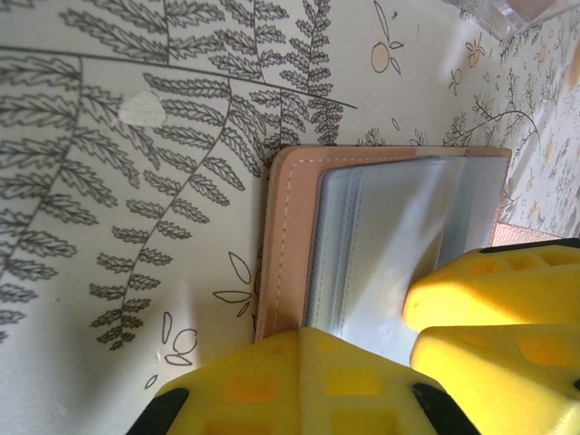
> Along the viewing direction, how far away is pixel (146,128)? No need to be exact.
Approx. 6 centimetres
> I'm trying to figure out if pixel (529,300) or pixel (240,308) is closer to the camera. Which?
Pixel (240,308)
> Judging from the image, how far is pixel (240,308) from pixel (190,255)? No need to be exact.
Approx. 2 centimetres
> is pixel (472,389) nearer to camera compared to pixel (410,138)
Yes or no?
Yes
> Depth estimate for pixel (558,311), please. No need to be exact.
Approx. 11 centimetres
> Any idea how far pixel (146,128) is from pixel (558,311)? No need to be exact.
Approx. 13 centimetres
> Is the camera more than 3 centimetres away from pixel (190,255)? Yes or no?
Yes
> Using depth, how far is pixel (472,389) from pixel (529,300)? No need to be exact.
Approx. 4 centimetres
